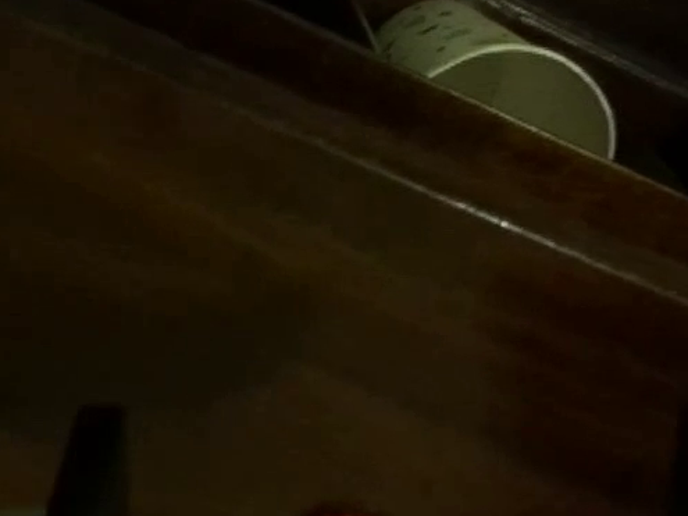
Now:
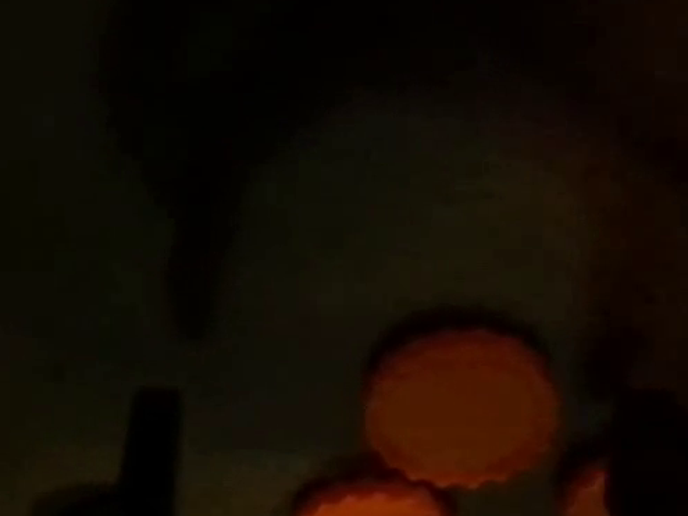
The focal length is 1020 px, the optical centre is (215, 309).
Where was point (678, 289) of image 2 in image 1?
[455, 478]
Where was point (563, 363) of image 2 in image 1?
out of view
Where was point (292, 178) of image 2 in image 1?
[218, 447]
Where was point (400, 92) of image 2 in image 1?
[271, 396]
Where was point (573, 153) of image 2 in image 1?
[374, 415]
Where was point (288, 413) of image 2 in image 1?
out of view
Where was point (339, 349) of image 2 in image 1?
out of view
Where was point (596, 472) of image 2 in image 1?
out of view
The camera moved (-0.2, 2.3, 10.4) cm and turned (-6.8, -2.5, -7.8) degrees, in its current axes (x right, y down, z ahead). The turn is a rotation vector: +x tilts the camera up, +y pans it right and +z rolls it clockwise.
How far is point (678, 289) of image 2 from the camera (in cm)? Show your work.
Match in image 1: (455, 478)
Lens distortion: small
With the camera's turn undone = (455, 478) rotated by (6.8, 2.5, 7.8) degrees = (482, 391)
Shift in x = 482 - 678 = -196 px
Pixels from centre = 482 - 215 = 267 px
Depth = (focal length * move right - pixels from centre * move ahead) / shift = (1020 * (-0.2) - 267 * 10.4) / (-196) = (-204 - 2776.8) / (-196) = -2980.8 / (-196) = 15.2 cm
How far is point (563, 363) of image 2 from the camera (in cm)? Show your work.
Match in image 1: out of view, so can't triangulate
Depth by eye ~ 16.4 cm
